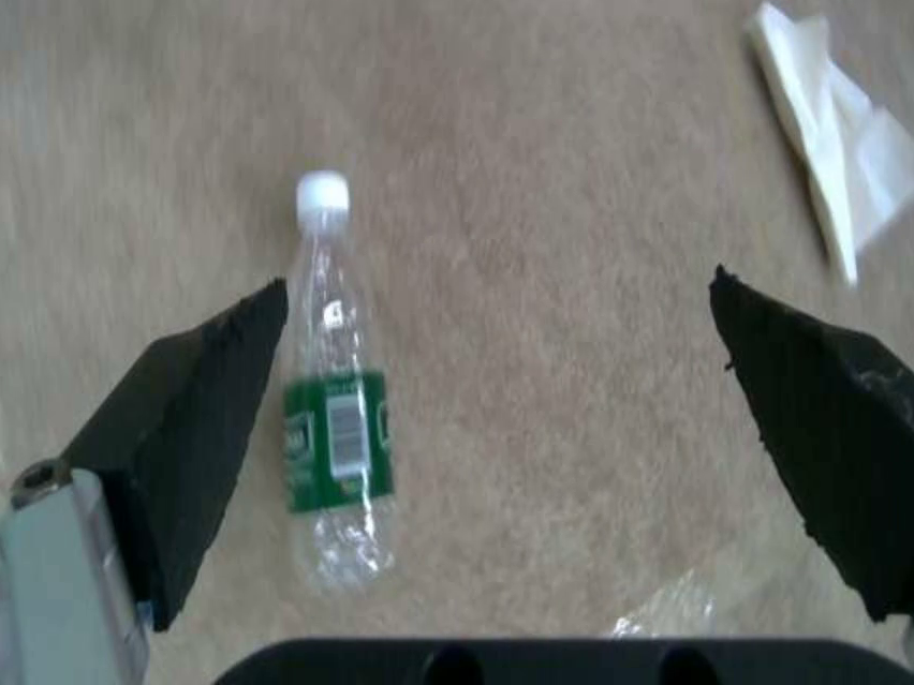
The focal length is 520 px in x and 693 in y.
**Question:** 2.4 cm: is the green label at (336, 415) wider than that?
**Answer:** Yes.

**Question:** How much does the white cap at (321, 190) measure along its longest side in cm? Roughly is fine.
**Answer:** 3

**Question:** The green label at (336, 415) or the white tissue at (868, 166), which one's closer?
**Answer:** green label

